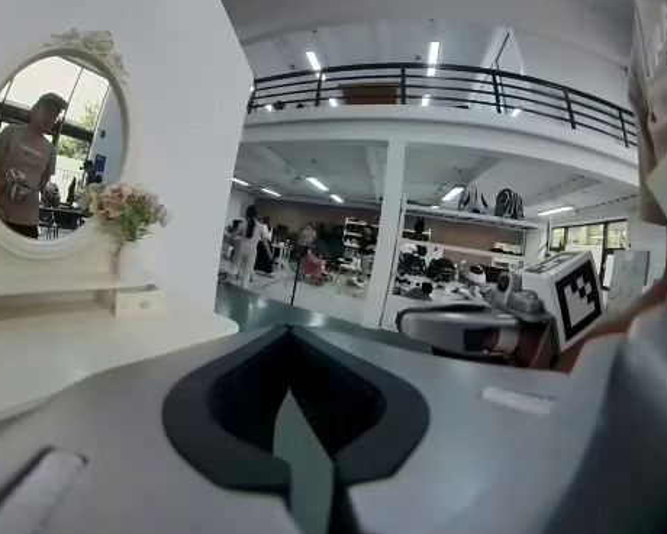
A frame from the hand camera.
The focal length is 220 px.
1. Which is further off, the spot at (469, 279) or the spot at (205, 277)?
spot at (469, 279)
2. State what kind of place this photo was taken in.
It was taken indoors, in a large, open workspace with an upper level.
3. I'm checking: the point at (137, 299) further than 0.8 meters from the camera?
no
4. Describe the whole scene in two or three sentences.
A gripper with dark jaws fills the bottom of the view, with a second device bearing a black-and-white square marker to the right. On the left, a vase of flowers stands by an ornate oval mirror that reflects a person in a cap. Behind them is a large room with people, shelves of equipment and an upper level with a black railing.
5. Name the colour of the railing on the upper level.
The railing is black.
